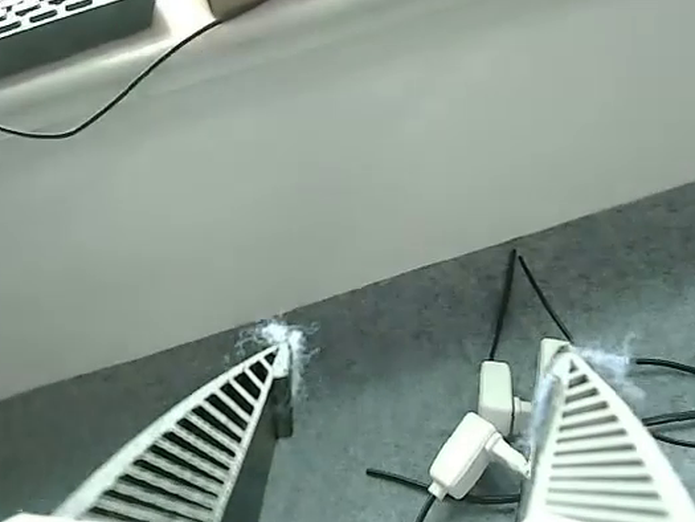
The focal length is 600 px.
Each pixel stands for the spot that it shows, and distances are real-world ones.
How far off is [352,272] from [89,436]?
25.2cm

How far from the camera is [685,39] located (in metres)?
0.465

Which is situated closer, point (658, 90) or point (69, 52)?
point (69, 52)

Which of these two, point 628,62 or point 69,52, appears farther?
point 628,62

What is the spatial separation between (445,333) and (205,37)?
0.277 m

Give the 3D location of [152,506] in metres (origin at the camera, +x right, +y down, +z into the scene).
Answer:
(-0.028, 0.035, 0.085)

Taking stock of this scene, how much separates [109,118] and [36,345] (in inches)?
8.81

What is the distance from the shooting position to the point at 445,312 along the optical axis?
1.588 feet

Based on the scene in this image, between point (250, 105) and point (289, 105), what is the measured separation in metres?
0.026

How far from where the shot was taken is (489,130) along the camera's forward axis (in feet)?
1.543

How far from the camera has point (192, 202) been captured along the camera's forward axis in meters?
0.434

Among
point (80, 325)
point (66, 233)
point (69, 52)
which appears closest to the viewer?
point (69, 52)

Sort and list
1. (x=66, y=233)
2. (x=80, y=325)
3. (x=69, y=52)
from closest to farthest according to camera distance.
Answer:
1. (x=69, y=52)
2. (x=66, y=233)
3. (x=80, y=325)

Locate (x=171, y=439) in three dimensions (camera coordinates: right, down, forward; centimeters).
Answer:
(-2.9, 2.9, 9.6)

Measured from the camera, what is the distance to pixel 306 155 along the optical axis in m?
0.435

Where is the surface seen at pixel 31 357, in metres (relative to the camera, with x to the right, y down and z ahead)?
(-0.266, 0.081, 0.492)

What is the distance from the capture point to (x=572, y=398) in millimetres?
105

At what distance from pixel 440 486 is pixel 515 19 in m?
0.314

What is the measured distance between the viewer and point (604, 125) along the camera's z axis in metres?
0.500

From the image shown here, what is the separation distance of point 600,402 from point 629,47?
43.0cm

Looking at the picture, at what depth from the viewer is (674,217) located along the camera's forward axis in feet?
1.682

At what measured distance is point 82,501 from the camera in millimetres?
82

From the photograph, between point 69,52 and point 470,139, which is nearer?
point 69,52
